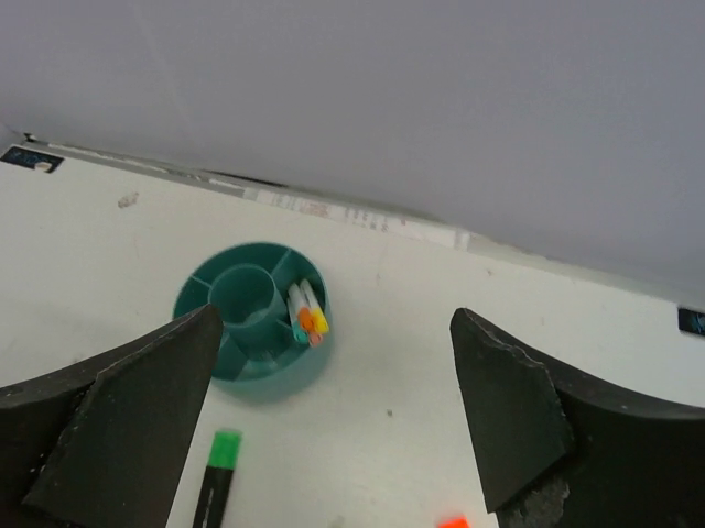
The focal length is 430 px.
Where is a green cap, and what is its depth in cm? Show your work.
Position in the image: (226, 440)
Endpoints: (211, 446), (237, 451)
Span in pixels = √((237 - 211)² + (451 - 446)²) = 26 px
Physical span ≈ 2.6 cm
Distance from the camera = focal length · physical span / span in pixels = 430 · 2.6 / 26 = 43.0 cm
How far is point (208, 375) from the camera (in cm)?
14.2
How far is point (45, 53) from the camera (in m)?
0.555
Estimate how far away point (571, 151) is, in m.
0.419
